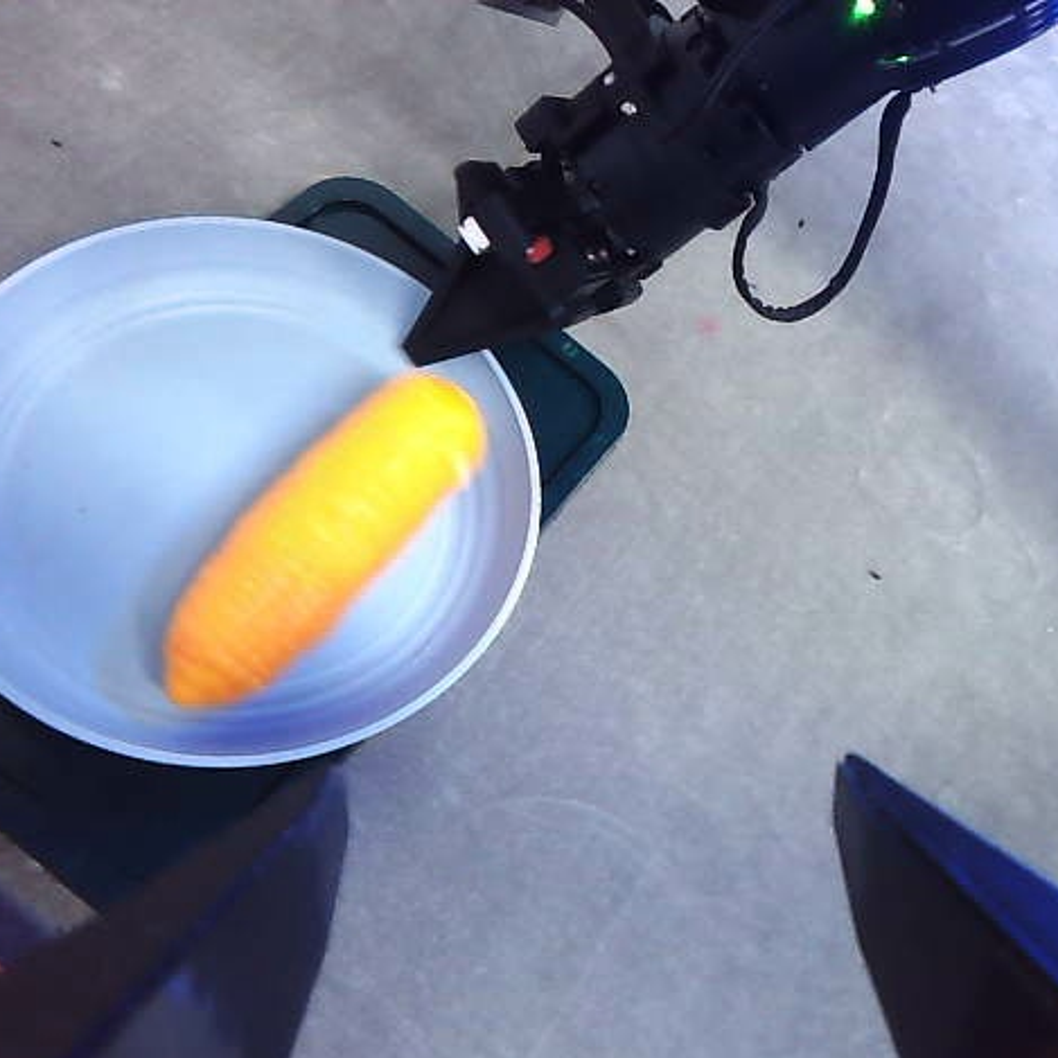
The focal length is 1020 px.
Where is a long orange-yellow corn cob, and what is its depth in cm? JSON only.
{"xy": [303, 551], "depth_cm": 32.5}
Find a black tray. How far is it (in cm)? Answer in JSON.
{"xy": [104, 817], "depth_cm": 31.4}
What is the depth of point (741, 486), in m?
0.44
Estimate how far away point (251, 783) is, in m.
0.33
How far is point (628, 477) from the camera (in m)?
0.42
